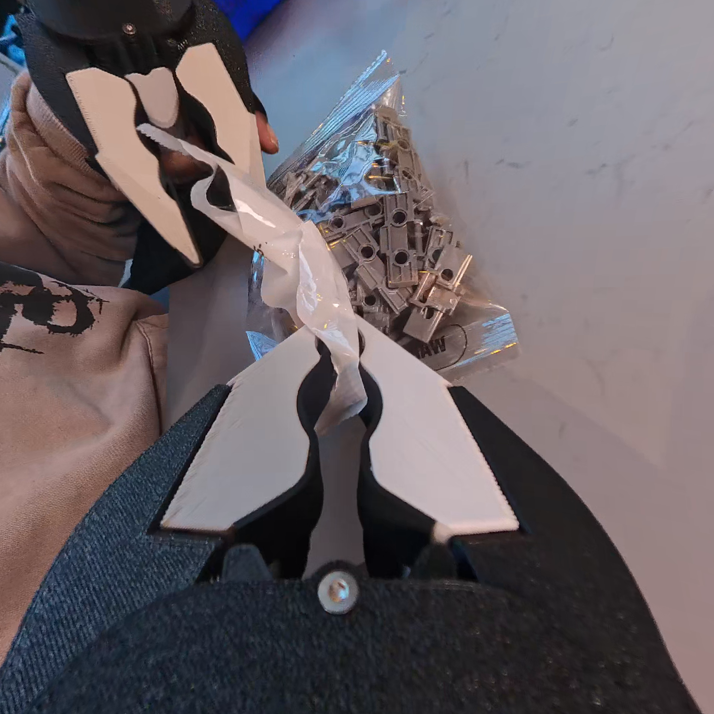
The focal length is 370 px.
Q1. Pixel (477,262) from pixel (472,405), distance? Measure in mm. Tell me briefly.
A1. Straight-line distance, pixel (477,262) to pixel (472,405): 82 mm.

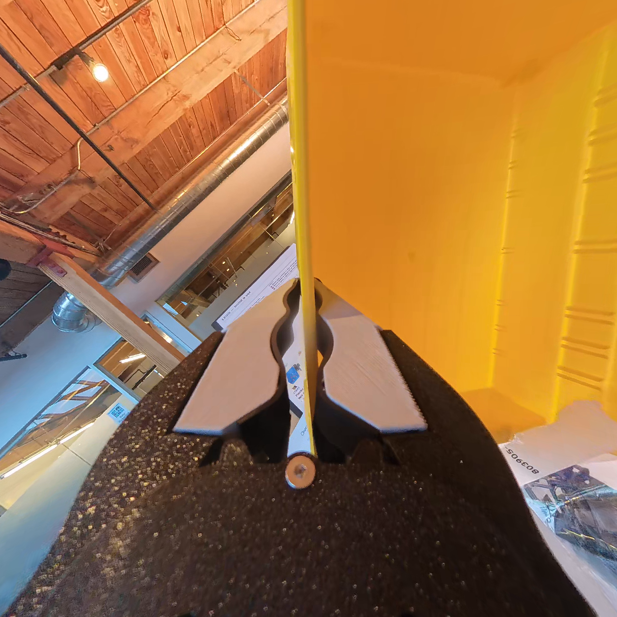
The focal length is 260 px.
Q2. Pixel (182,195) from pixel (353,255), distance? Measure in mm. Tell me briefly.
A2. Straight-line distance, pixel (182,195) to pixel (353,255): 3248 mm.

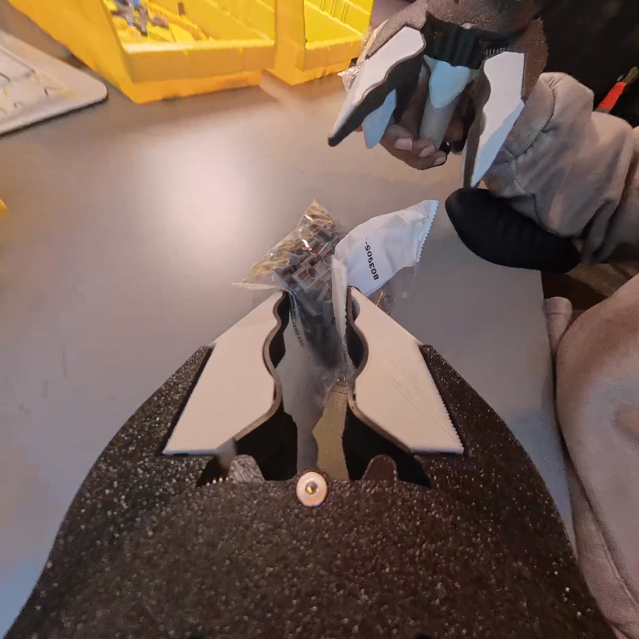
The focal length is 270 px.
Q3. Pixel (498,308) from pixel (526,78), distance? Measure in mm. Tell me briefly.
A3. Straight-line distance, pixel (498,308) to pixel (526,78): 185 mm.

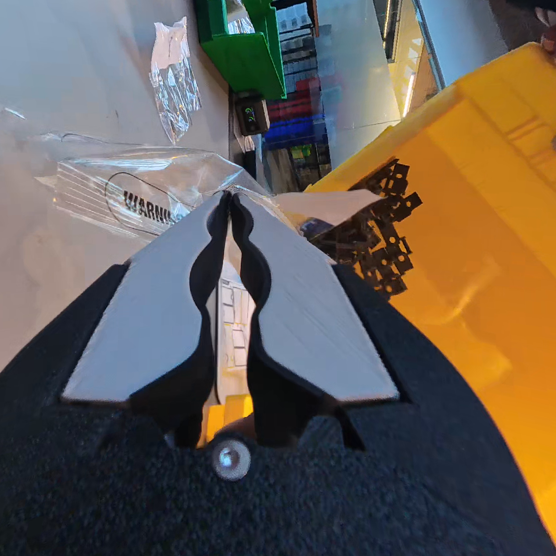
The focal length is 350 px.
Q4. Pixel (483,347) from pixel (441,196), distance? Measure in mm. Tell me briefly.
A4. Straight-line distance, pixel (483,347) to pixel (441,196): 122 mm.

